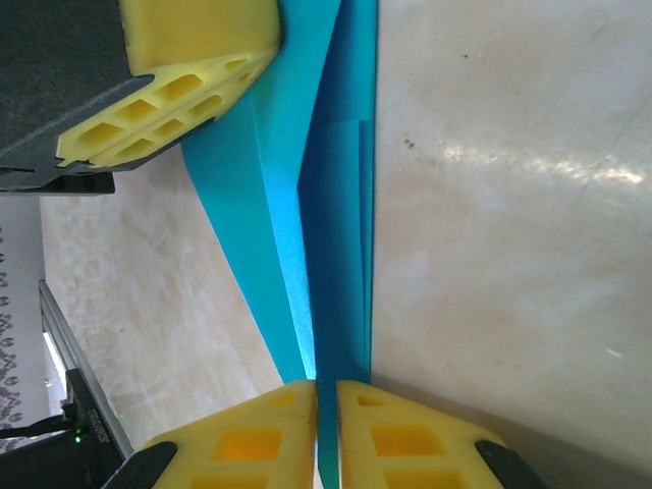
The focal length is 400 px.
Question: How far does point (167, 296) lie from the point of view of this shot in millimetres?
Answer: around 185 millimeters

Question: Does point (311, 45) sit beyond the 70 millimeters mark from the camera?
Answer: yep

Question: In this picture, how far from the camera is point (537, 469) in millimetres?
Answer: around 67 millimeters

Question: Tell me how far into the scene point (441, 395) sits, measured from the camera. In millimetres, please.
Answer: around 79 millimeters

Question: Along the viewing direction, how far away is point (454, 320) in millimetres?
Answer: around 75 millimeters

